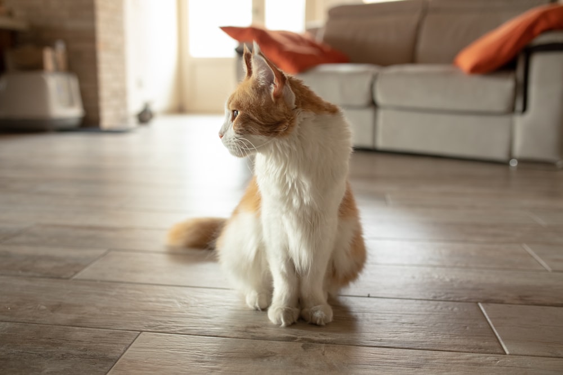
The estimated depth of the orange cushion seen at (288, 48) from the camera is 348.3 cm.
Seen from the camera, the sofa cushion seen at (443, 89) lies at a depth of 316.2 cm.
